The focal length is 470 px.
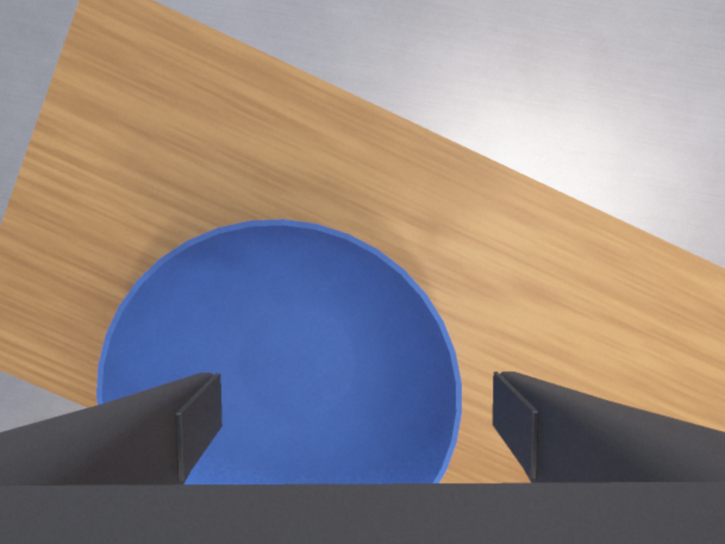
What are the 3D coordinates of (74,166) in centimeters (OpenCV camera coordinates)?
(-18.5, -6.8, 30.2)

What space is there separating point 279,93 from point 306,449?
230 millimetres

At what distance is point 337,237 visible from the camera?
239 millimetres

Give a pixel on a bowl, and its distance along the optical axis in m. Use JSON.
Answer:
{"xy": [294, 356], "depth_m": 0.313}

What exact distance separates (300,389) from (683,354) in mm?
256

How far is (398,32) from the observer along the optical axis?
292 millimetres

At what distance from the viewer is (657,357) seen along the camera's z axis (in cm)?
31.7

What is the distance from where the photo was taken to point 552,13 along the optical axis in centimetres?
29.0

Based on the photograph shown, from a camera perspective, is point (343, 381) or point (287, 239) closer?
point (287, 239)

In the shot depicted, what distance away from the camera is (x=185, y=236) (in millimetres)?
307

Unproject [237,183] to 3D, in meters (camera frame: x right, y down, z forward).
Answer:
(-0.080, -0.056, 0.303)

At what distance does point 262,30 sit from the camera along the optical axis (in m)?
0.29

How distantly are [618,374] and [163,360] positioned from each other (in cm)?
29.4

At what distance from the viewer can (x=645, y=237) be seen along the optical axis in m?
0.31

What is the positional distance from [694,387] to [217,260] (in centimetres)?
32.1

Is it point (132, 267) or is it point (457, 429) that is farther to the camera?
point (132, 267)

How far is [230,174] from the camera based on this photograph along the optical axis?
302 mm
